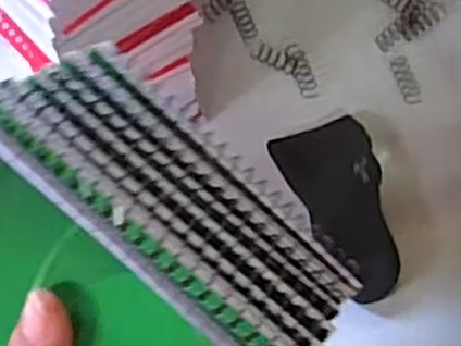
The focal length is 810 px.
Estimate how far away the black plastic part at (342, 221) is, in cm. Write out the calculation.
Opposite edges: (300, 131), (394, 292)
True size ≈ 11.4 cm
Apparent size = √((394 - 300)² + (292 - 131)²) = 186 px
Depth = focal length · true size / apparent size = 810 · 11.4 / 186 = 49.6 cm
